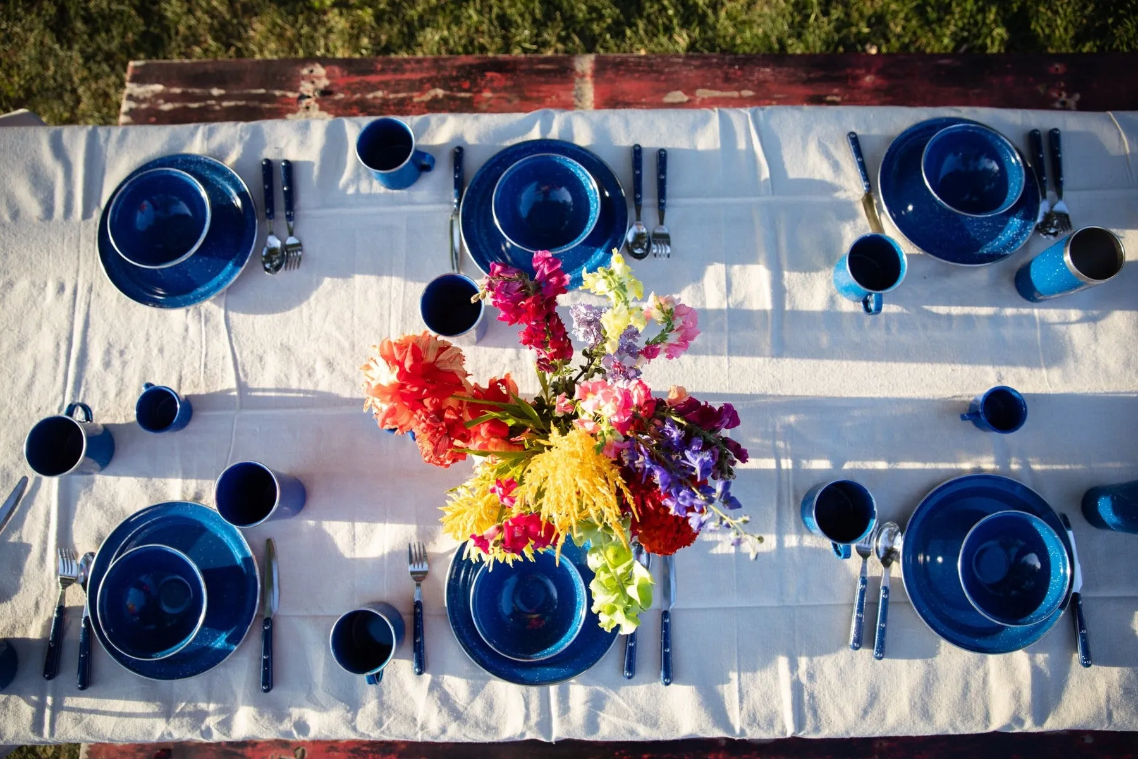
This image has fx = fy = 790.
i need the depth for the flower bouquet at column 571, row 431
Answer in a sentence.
It's about 0.826 m away.

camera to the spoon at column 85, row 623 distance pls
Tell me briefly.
About 1.196 m.

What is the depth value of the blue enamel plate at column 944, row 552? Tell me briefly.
About 1.167 m.

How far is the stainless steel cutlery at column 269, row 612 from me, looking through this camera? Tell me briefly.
1.189 m.

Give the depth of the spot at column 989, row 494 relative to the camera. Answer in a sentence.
The spot at column 989, row 494 sits about 1.190 m away.

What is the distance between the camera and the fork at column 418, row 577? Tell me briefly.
Depth: 1.197 m.

